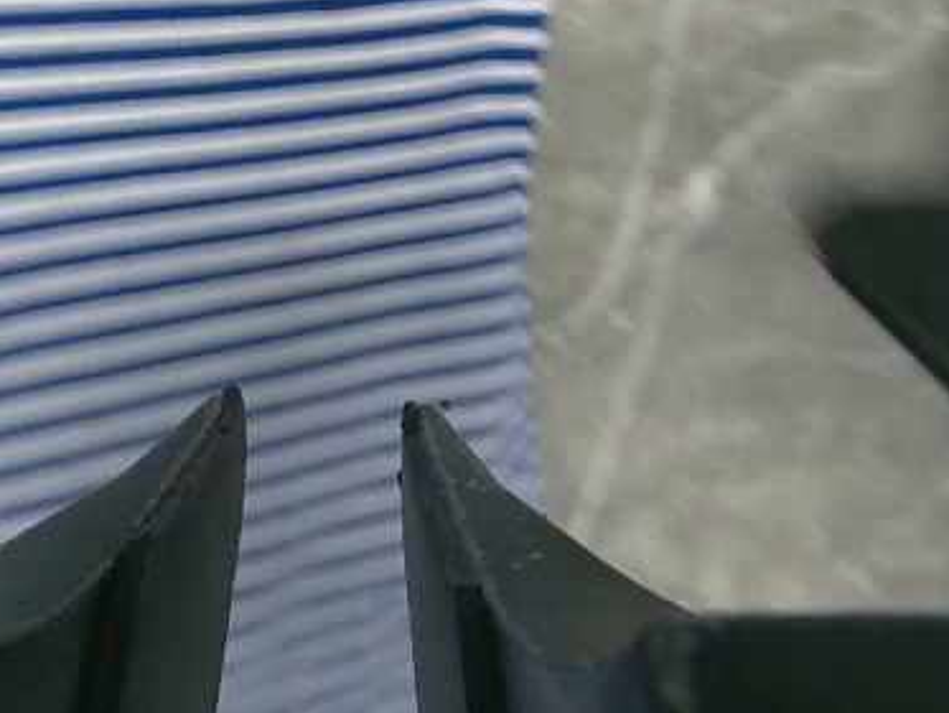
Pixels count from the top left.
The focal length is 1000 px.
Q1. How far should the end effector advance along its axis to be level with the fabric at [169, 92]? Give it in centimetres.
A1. 12.0cm.

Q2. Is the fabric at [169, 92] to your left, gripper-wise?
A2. Yes.

